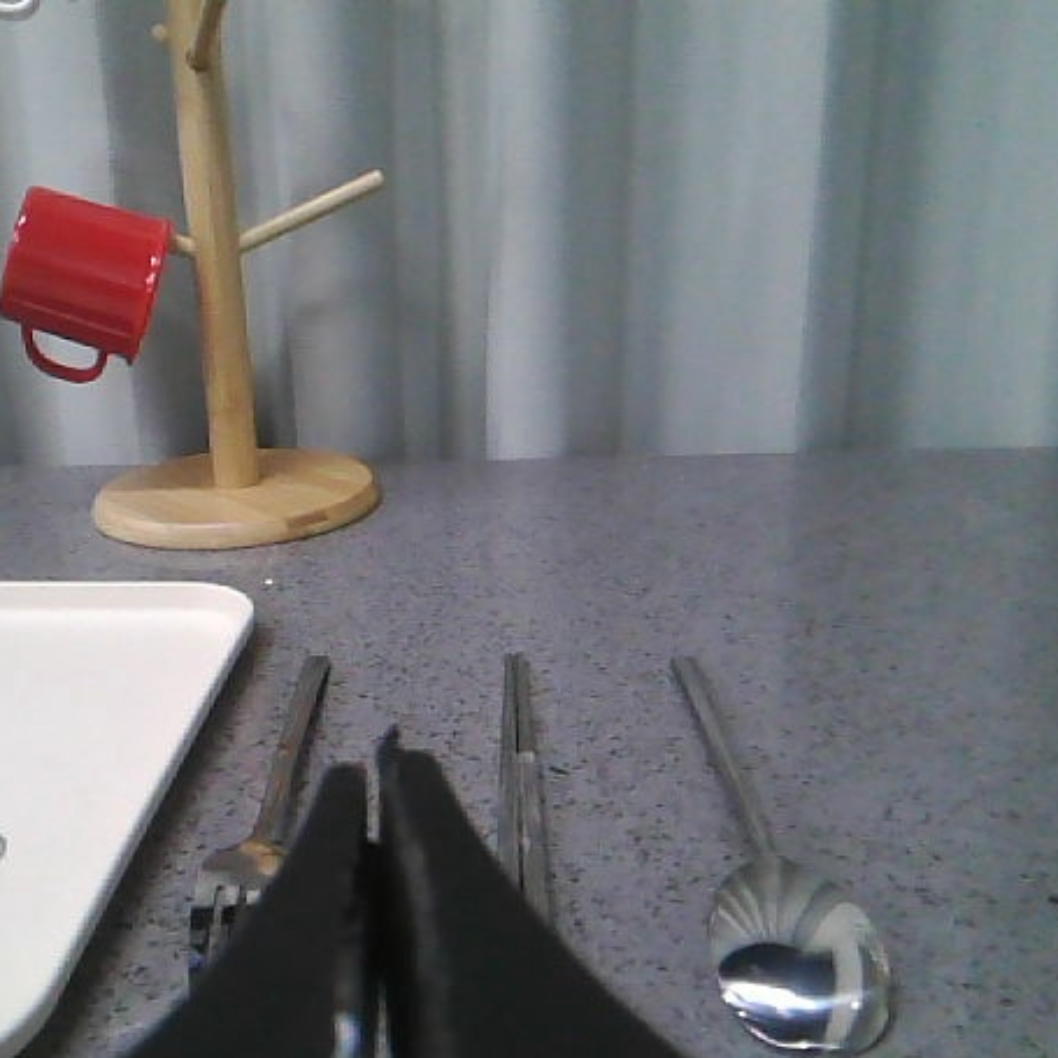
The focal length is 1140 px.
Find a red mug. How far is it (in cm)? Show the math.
Pixel: (80, 277)
Edges: (5, 270), (151, 309)
Span in pixels = sqrt((151 - 5)^2 + (309 - 270)^2) = 151 px
Physical span ≈ 6.7 cm
Distance from the camera = focal length * physical span / span in pixels = 1140 * 6.7 / 151 = 50.6 cm
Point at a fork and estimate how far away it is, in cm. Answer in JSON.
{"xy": [236, 873], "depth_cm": 26.4}
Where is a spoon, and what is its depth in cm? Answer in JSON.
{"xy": [794, 947], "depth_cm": 25.0}
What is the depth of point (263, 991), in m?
0.074
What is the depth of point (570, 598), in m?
0.464
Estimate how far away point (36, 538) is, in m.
0.569
